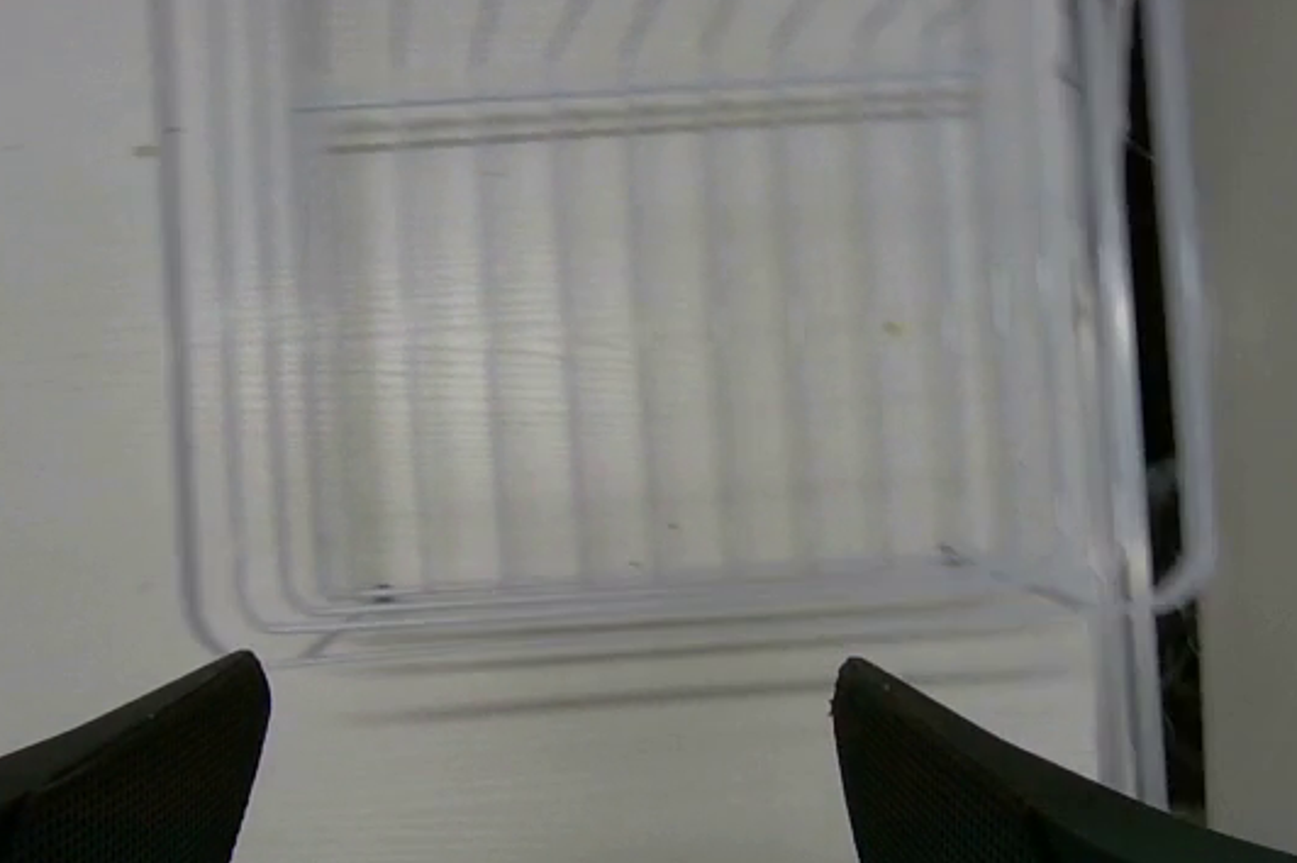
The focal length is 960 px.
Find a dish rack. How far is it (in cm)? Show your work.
Pixel: (642, 310)
Opposite edges: (172, 319), (1195, 277)
Apparent span = √((1195 − 172)² + (319 − 277)²) = 1024 px
True span ≈ 43.6 cm
Distance from the camera = focal length × true span / apparent span = 960 × 43.6 / 1024 = 40.9 cm
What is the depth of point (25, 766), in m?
0.10
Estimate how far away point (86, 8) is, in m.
0.40
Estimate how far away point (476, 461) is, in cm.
39.7
